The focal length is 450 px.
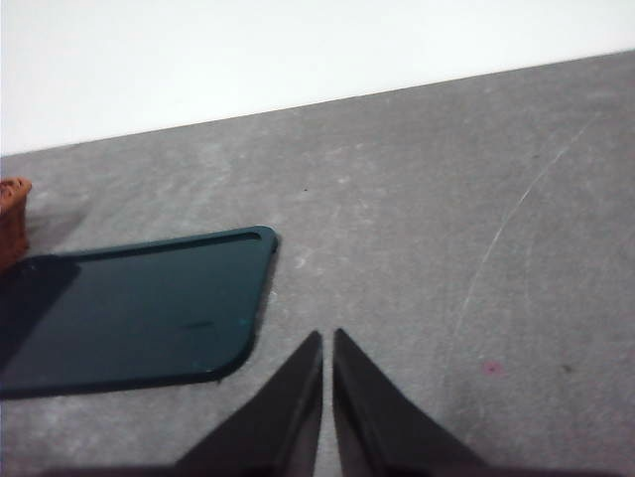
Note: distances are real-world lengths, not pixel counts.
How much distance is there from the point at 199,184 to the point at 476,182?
1.011 ft

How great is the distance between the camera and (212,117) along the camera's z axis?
73.0 centimetres

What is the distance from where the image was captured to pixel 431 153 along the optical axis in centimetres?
47.6

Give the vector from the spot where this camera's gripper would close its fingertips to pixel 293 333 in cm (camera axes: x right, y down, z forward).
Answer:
(-2.2, 3.4, 17.0)

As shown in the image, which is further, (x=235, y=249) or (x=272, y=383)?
(x=235, y=249)

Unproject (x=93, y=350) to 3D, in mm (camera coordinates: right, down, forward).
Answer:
(-161, 79, 313)

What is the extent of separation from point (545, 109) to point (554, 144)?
9.5 cm

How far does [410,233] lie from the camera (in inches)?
14.27

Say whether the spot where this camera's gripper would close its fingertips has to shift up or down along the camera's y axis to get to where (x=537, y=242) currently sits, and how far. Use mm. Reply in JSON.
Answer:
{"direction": "up", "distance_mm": 25}

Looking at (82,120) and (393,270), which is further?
(82,120)

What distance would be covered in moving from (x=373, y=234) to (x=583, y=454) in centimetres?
21.3

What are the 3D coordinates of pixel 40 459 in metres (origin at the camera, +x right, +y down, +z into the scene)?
(-0.160, 0.124, 0.249)

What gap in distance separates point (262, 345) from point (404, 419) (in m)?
0.223

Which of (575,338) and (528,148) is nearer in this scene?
(575,338)

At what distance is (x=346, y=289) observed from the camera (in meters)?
0.320

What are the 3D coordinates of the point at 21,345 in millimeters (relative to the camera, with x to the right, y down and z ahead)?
(-227, 81, 334)

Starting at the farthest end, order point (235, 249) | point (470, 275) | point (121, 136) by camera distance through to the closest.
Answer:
point (121, 136)
point (235, 249)
point (470, 275)

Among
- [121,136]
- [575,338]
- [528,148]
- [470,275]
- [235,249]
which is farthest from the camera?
[121,136]

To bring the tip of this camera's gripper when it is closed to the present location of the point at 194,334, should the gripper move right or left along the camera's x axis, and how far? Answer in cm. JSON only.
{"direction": "left", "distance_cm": 9.0}

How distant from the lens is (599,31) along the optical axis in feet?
2.022

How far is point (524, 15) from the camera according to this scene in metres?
0.614

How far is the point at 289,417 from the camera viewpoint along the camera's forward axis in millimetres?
79

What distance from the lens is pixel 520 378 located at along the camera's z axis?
0.770ft

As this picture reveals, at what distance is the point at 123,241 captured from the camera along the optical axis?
0.442 metres

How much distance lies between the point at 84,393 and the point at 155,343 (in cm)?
5.0

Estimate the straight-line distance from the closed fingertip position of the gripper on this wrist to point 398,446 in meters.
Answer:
0.054

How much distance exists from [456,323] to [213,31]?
576mm
